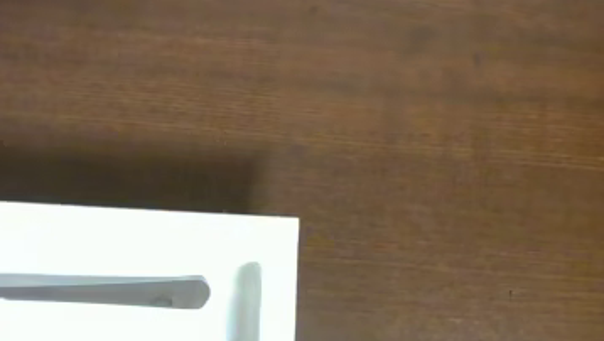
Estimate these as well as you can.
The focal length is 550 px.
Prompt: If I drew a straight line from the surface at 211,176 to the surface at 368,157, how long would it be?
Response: 98 mm

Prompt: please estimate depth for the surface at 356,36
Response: 370 mm

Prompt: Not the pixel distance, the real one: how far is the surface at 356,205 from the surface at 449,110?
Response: 90 mm

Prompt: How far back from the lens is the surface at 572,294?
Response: 333 mm

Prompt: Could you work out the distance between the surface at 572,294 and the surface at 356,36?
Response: 223 mm

